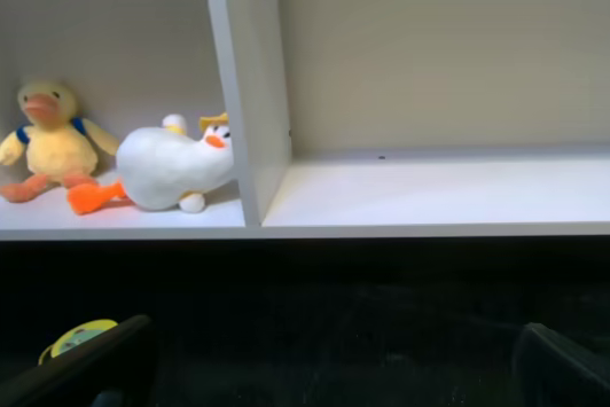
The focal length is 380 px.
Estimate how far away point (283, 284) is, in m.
0.38
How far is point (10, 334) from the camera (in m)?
0.34
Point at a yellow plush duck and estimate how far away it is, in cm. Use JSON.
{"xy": [60, 153], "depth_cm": 40.0}
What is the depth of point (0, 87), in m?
0.40
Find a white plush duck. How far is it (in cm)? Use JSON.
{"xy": [174, 166], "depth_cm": 32.0}
